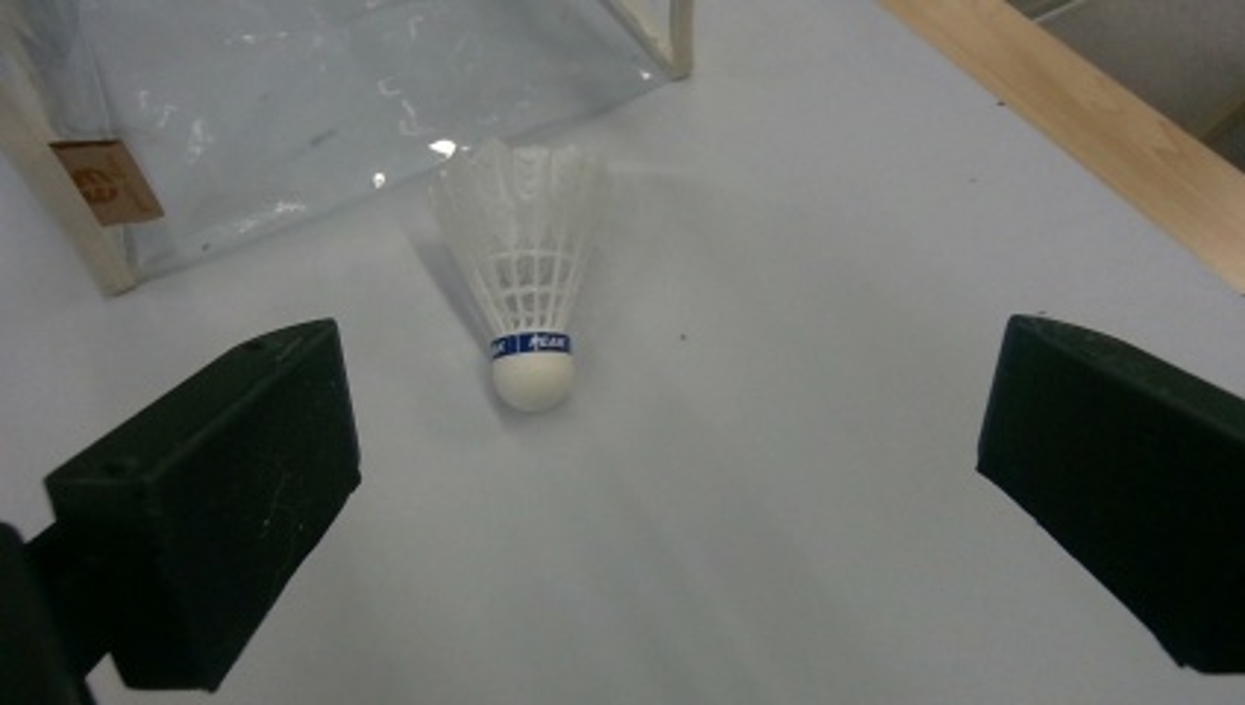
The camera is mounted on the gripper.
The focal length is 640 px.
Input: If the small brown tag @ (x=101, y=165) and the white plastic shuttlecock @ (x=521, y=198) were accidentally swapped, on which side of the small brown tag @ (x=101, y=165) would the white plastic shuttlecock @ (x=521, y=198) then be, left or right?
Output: left
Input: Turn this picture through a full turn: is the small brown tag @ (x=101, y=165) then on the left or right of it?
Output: left
